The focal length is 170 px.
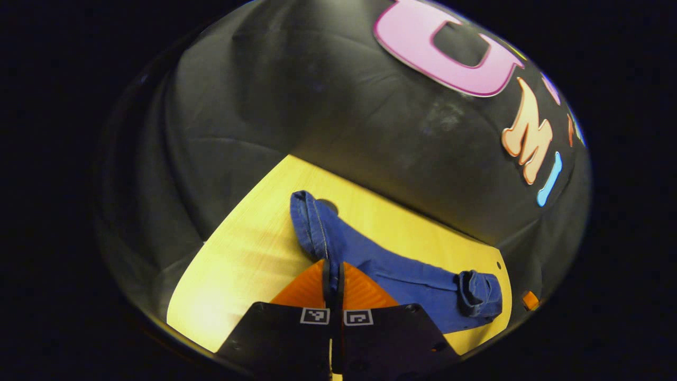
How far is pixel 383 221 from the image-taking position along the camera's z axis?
0.365 m

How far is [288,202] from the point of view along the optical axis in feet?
0.980

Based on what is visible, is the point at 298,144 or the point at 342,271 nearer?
the point at 342,271

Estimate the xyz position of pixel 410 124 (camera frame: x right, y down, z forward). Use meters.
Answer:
(0.136, -0.149, 0.275)

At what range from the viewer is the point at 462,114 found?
0.227 meters

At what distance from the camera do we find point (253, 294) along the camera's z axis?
14.5 cm

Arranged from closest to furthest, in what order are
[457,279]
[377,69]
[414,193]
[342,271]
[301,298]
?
[301,298] → [342,271] → [377,69] → [457,279] → [414,193]

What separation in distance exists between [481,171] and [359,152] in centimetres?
31.5

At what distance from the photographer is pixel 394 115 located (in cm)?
26.9

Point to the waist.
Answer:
[479,293]

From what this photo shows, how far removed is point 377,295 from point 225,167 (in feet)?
1.616

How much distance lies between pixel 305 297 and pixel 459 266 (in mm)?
465

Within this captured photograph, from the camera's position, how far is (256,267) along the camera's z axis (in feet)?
0.577

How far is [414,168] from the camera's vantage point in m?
0.345

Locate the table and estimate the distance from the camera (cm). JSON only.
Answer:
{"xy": [238, 264], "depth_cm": 16.7}

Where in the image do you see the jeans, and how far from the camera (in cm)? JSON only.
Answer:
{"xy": [402, 278], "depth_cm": 24.1}

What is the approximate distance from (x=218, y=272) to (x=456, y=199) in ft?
1.739

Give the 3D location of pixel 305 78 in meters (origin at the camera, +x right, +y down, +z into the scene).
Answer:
(-0.059, -0.241, 0.239)

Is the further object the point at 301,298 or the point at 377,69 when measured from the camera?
the point at 377,69

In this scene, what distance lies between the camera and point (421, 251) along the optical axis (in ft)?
1.085
